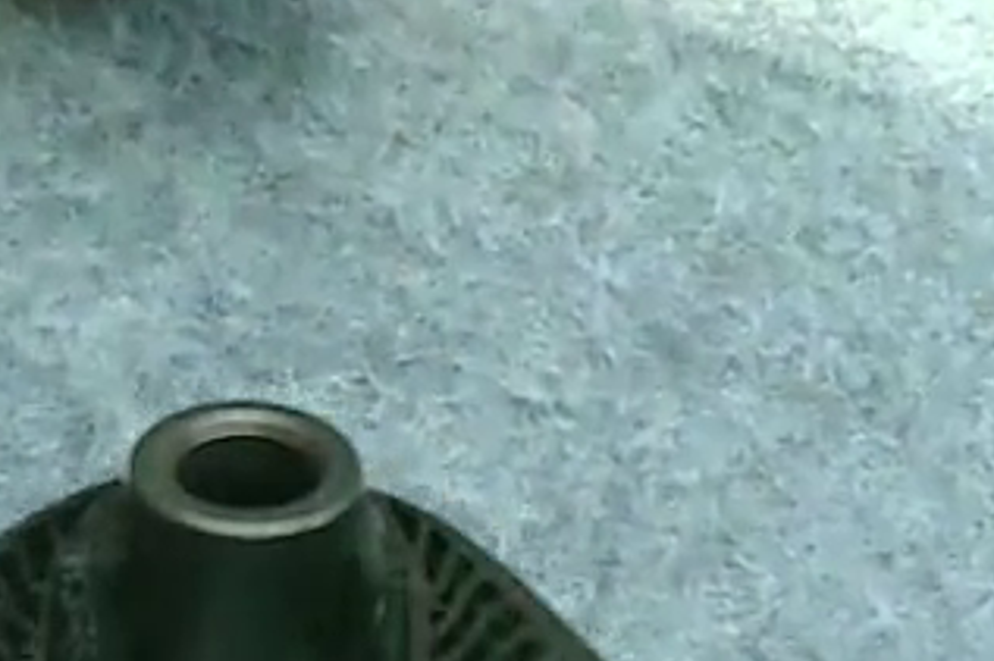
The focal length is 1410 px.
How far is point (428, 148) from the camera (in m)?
0.196
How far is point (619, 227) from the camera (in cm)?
20.0
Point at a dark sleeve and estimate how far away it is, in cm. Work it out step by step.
Pixel: (230, 640)
Endpoints: (86, 629), (399, 629)
Apparent size = 399 - 86 = 313 px
Actual size ≈ 2.4 cm
Distance = focal length · actual size / apparent size = 1410 · 2.4 / 313 = 10.8 cm
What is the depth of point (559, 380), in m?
0.198
